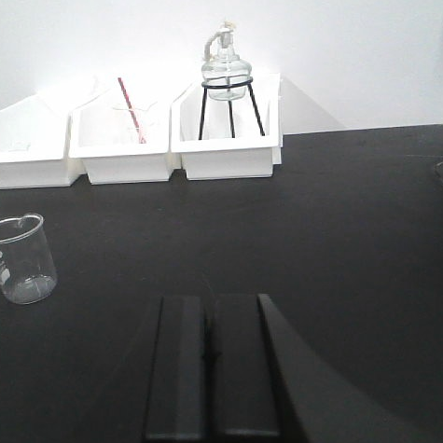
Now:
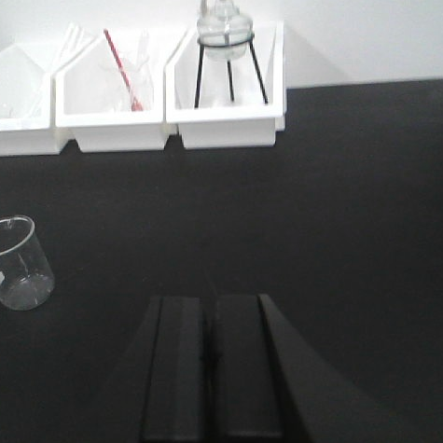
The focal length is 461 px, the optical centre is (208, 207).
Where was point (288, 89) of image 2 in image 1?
[285, 134]
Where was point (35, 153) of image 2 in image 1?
[48, 184]
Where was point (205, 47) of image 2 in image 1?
[208, 88]
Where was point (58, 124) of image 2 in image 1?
[71, 155]
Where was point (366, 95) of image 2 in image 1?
[357, 138]
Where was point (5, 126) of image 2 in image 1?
[22, 157]
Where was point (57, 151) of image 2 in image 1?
[68, 183]
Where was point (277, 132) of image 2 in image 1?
[274, 165]
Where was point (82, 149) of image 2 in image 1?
[92, 182]
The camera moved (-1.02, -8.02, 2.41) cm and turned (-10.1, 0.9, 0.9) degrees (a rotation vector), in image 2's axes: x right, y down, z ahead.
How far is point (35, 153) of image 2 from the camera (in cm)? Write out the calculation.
Match in image 1: (48, 184)
Lens distortion: small
Corrected for the turn = (48, 184) rotated by (10.1, -0.9, -0.9) degrees = (35, 103)
Parallax in y = 103 - 153 = -50 px
Pixels from centre = 103 - 207 = -104 px
Depth = (focal length × move down - pixels from centre × move ahead) / parallax = (461 × (-8.02) - (-104) × 2.41) / (-50) = (-3697.22 - (-250.64)) / (-50) = -3446.58 / (-50) = 68.9 cm
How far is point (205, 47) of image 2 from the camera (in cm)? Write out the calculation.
Match in image 1: (208, 88)
Lens distortion: small
Corrected for the turn = (208, 88) rotated by (10.1, -0.9, -0.9) degrees = (198, -4)
Parallax in y = -4 - 47 = -51 px
Pixels from centre = -4 - 207 = -211 px
Depth = (focal length × move down - pixels from centre × move ahead) / parallax = (461 × (-8.02) - (-211) × 2.41) / (-51) = (-3697.22 - (-508.51)) / (-51) = -3188.71 / (-51) = 62.5 cm
